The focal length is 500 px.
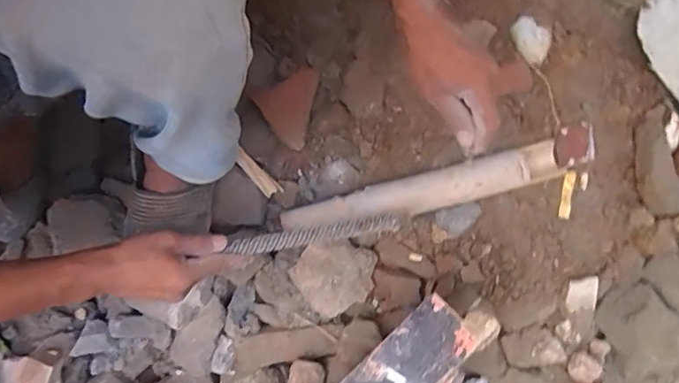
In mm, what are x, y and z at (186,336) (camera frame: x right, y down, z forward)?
(-199, 188, 642)

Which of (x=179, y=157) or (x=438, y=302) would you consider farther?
(x=438, y=302)

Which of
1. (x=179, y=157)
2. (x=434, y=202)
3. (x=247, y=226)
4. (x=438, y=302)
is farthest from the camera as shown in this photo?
(x=247, y=226)

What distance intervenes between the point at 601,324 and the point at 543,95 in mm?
311

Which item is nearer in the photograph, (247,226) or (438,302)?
(438,302)

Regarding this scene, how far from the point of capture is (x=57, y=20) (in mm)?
193

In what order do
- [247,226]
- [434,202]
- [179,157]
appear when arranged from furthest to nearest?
[247,226] → [434,202] → [179,157]

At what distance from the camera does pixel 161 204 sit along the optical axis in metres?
0.569

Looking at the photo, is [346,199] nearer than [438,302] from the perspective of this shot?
No

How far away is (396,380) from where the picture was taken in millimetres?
487

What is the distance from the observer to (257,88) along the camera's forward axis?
25.02 inches

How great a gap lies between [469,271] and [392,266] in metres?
0.101

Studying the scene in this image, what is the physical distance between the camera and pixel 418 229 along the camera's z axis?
65.3 cm

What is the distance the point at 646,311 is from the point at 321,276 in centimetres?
40.8

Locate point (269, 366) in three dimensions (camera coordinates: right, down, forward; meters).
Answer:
(-0.089, 0.222, 0.630)

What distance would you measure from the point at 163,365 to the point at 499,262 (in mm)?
465

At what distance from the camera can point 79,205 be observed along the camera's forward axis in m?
0.646

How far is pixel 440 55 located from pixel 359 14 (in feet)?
0.760

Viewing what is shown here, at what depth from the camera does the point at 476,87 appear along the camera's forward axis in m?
0.445

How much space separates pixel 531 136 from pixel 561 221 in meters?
0.116

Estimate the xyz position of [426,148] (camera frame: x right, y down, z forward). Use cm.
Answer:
(11.4, -5.7, 65.4)

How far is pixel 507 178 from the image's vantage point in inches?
23.43

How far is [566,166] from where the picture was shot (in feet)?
2.061
